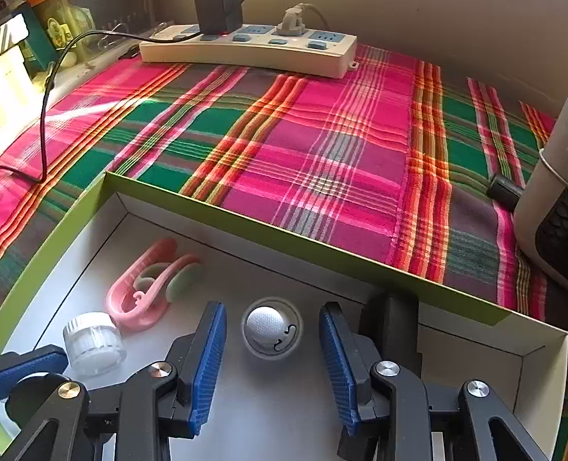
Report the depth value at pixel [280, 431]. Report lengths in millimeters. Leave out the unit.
105
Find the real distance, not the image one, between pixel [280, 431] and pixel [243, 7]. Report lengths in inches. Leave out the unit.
20.1
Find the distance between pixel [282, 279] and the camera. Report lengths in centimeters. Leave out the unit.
14.3
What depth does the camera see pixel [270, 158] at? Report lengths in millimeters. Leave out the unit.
196
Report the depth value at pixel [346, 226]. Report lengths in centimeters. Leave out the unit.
16.3
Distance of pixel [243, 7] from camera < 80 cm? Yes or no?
yes
